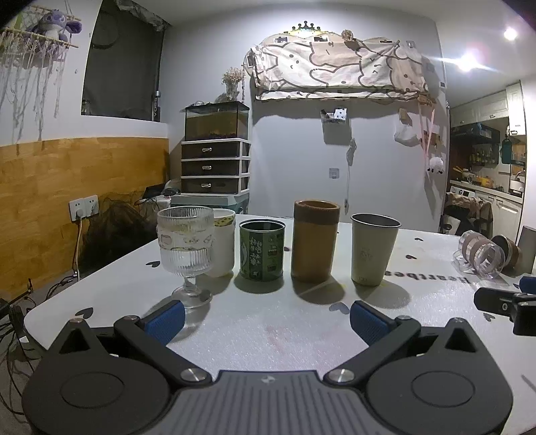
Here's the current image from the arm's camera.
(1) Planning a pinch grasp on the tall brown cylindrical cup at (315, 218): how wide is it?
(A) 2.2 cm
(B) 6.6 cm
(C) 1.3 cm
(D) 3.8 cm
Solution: B
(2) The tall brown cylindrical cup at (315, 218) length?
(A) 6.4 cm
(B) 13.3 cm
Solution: B
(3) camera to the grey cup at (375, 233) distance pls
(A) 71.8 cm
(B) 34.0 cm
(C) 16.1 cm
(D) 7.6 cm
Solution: B
